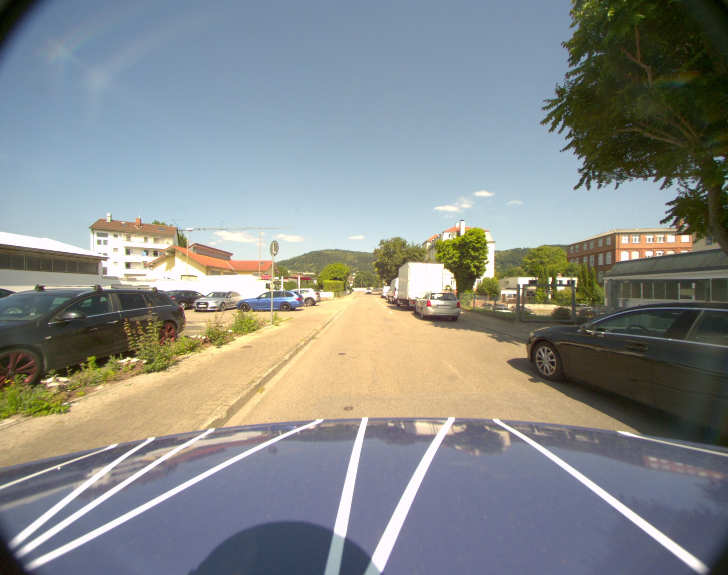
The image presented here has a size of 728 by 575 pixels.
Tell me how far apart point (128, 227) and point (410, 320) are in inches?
2608

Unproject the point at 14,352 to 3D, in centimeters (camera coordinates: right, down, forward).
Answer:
(-487, 86, 354)

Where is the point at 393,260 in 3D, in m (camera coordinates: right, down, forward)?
(5.91, -6.06, 52.93)

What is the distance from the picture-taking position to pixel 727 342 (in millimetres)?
2410

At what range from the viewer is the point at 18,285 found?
1353 centimetres

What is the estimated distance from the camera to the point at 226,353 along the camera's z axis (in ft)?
20.2

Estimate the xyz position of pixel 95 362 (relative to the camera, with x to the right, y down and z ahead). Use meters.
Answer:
(-4.84, 1.29, 4.58)

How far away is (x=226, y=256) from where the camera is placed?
5292cm

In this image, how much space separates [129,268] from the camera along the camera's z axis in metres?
52.1

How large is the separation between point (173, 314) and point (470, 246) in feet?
52.3

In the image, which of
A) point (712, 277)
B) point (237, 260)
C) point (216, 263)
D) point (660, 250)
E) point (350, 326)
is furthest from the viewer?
point (660, 250)

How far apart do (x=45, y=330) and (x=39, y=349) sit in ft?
1.07

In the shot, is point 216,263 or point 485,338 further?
point 216,263

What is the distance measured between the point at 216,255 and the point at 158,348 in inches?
2070

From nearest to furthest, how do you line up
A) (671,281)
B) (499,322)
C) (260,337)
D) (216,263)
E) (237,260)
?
1. (260,337)
2. (499,322)
3. (671,281)
4. (216,263)
5. (237,260)

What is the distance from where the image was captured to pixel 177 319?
6.78 meters

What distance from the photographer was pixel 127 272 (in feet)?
168

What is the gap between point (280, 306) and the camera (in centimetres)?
1728

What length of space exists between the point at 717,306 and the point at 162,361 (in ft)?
124

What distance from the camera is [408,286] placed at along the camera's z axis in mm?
16752

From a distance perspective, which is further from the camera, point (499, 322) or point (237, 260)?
point (237, 260)

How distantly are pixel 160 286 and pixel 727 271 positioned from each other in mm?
31152

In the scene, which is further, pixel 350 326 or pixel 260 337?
pixel 350 326
